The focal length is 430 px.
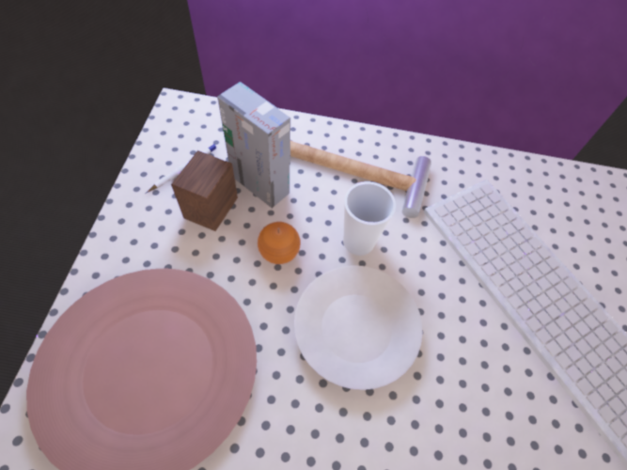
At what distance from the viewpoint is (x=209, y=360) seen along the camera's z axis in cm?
54.2

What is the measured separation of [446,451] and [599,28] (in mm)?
757

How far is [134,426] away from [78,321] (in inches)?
5.94

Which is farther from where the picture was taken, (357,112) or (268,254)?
(357,112)

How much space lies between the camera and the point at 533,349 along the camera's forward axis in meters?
0.570

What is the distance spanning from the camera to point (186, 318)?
0.569 metres

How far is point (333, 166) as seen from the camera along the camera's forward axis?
0.701m

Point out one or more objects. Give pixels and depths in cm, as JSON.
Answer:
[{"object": "pen", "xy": [177, 171], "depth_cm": 68.6}, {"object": "block", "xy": [205, 190], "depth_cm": 57.9}, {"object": "plate", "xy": [358, 327], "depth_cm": 57.4}, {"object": "box", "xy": [257, 143], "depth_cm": 56.8}]

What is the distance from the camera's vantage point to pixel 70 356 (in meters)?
0.531

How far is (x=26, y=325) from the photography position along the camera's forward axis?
4.864ft

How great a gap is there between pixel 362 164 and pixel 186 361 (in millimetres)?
391

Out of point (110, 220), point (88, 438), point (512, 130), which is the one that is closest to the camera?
point (88, 438)

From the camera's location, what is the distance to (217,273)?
60.9 cm

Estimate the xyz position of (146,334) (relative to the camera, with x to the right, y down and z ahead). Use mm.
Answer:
(-212, 126, 555)

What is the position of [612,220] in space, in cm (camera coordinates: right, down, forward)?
(49.4, -2.4, 69.6)

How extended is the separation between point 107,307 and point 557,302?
0.610 m

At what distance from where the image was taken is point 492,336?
0.581 m

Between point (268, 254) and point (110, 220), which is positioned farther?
point (110, 220)
